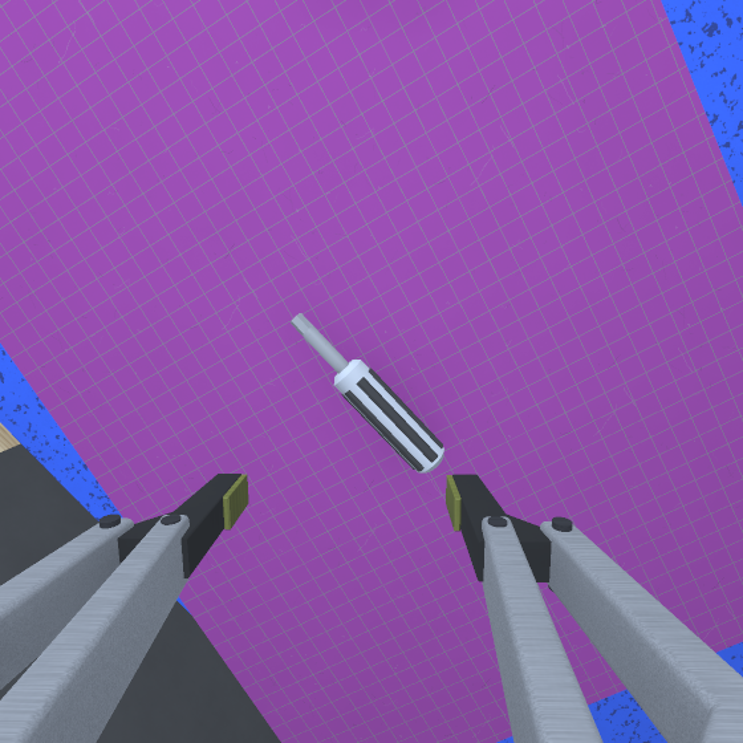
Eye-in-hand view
Which direction, left or right, aligns the end effector with the spot at pixel (450, 316)? Answer in a sentence.
Answer:
Relative to the end effector, the spot at pixel (450, 316) falls on the right.
Which direction, left or right, aligns the end effector with the spot at pixel (317, 442)? Answer in a sentence.
Answer:
Relative to the end effector, the spot at pixel (317, 442) falls on the left.
quick one: wrist camera frame, up or down for the fingers to point at the spot at pixel (360, 104)
Answer in a sentence.
Answer:
In my own camera frame, to point at the spot at pixel (360, 104) I have to go up.
How far is the screwdriver from where the fingertips are (metres)? Tell me briefly.
Answer:
Distance from the fingertips to the screwdriver: 0.103 meters.
how far up or down should you move the gripper, in its own frame, to line up on the spot at pixel (450, 316) (metres)? Answer in a sentence.
Answer:
According to the wrist camera, the spot at pixel (450, 316) sits relative to the claw's center line at 0.052 meters up.
Give the along-axis distance from the fingertip plane to the spot at pixel (360, 104). Report lengths in metres. Answer in a sentence.
Answer:
The forward distance from the fingertips along the gripper's axis to the spot at pixel (360, 104) is 0.118 meters.
